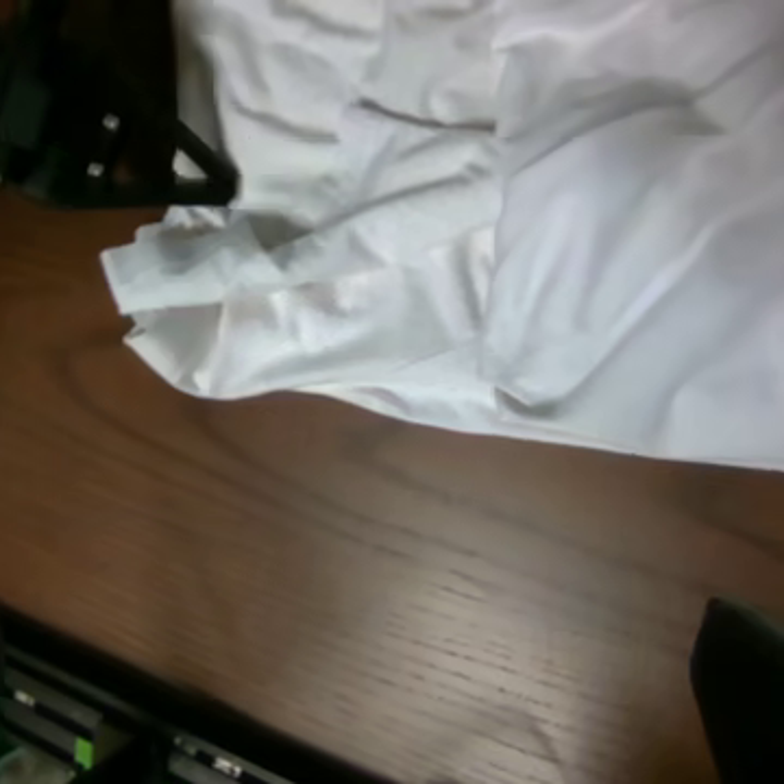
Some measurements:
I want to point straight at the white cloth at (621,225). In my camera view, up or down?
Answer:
Looks like up.
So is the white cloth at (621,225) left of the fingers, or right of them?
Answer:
Right, I think.
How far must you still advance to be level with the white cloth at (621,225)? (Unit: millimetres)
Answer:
The white cloth at (621,225) is 192 millimetres ahead.
